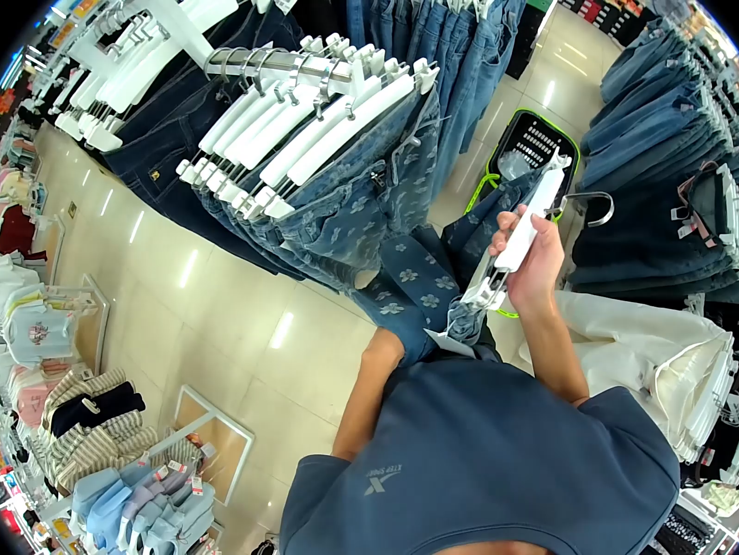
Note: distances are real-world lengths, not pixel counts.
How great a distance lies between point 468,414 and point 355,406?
20.4 centimetres

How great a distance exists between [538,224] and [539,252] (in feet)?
0.103

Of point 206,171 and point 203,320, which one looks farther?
point 203,320

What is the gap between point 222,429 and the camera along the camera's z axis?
4.713 feet

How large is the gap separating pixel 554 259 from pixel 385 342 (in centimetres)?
26.4

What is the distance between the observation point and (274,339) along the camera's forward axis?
153.5cm

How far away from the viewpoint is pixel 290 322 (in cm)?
149.1

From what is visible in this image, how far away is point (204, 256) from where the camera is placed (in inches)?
63.78

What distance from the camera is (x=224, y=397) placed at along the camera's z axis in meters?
1.539

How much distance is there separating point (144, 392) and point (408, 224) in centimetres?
233.0

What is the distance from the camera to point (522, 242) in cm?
29.3

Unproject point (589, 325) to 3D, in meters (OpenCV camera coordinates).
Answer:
(0.783, 0.157, 0.776)

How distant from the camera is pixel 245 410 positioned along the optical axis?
5.008 ft

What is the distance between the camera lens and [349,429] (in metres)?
0.411

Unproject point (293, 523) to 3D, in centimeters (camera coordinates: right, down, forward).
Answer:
(-8.0, 24.6, 19.8)

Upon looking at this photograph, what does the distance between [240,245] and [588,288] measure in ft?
5.122

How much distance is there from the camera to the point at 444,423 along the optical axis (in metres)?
0.272

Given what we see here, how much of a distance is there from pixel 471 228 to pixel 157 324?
2164mm

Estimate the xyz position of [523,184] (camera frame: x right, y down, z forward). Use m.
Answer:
(0.283, -0.177, 0.451)
